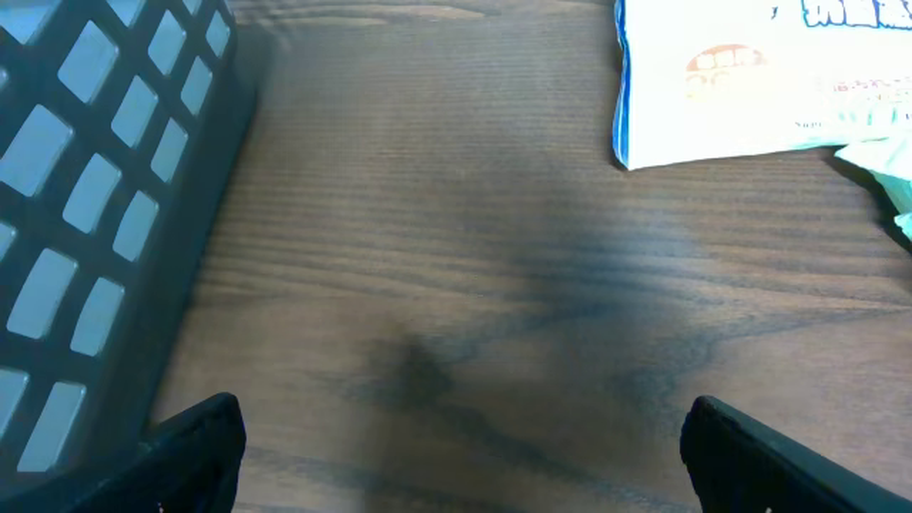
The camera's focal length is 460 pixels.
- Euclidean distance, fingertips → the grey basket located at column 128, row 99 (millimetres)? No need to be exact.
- Around 161 mm.
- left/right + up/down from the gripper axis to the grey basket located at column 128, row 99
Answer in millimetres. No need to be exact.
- Left by 116 mm, then up by 51 mm.
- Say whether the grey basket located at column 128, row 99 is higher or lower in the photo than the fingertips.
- Higher.
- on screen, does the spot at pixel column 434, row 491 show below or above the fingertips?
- Below.
